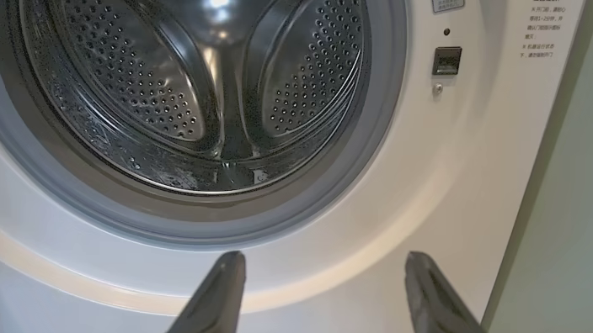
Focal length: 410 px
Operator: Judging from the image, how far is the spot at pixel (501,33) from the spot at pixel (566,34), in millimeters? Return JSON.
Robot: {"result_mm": 54}
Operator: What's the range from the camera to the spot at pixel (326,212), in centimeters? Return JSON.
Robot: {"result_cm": 40.4}
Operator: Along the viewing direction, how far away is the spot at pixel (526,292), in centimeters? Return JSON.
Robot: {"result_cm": 46.0}
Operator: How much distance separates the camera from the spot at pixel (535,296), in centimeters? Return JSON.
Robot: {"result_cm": 46.7}
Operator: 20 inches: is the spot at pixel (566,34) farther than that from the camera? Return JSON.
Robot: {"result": false}
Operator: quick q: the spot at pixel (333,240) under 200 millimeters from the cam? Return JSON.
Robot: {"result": false}
